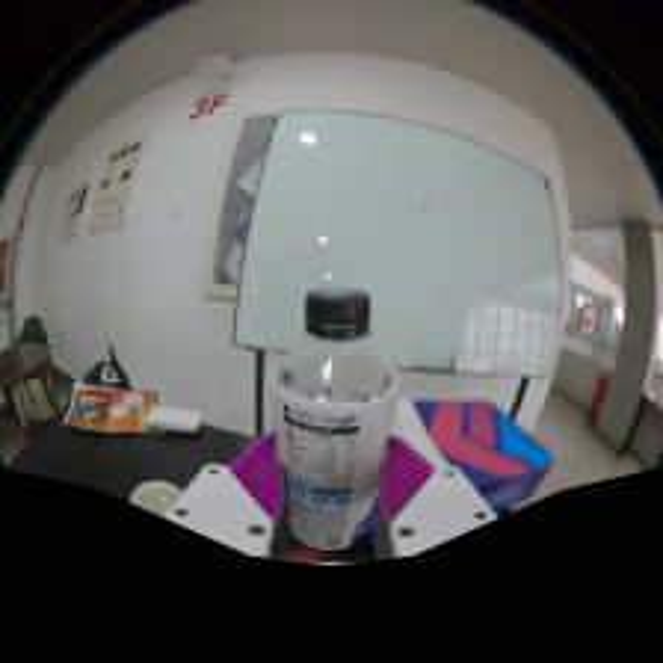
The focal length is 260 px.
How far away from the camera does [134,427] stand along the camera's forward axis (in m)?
0.414

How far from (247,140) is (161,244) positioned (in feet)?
2.408

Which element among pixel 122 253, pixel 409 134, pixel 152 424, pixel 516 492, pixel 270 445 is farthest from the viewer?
pixel 122 253

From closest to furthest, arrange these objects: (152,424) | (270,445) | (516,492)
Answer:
(270,445)
(516,492)
(152,424)

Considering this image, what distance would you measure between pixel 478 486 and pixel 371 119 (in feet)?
3.613

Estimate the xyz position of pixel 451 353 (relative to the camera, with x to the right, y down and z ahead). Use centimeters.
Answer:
(38.2, 7.3, 76.7)

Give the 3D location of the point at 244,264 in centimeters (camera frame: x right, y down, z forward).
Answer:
(-27.2, -20.3, 75.2)

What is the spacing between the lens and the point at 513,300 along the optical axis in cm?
74.7

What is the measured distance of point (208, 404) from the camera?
132.4 centimetres

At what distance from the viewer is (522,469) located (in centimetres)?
29.3

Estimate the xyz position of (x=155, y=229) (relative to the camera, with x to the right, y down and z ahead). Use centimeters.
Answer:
(-101.2, -58.0, 113.6)

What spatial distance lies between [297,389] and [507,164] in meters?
1.191

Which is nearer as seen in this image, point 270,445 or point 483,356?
point 270,445

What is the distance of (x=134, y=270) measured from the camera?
1.187 meters

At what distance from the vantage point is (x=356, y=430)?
96mm

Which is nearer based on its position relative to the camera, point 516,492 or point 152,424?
point 516,492

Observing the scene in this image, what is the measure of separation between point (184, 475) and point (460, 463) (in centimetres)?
47.5

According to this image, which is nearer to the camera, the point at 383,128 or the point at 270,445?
the point at 270,445

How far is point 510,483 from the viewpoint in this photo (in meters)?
0.296

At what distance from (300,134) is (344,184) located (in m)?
0.282

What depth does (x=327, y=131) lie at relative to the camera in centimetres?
71.6

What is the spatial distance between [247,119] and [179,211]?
63.8 cm

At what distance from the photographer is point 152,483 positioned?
0.735 feet
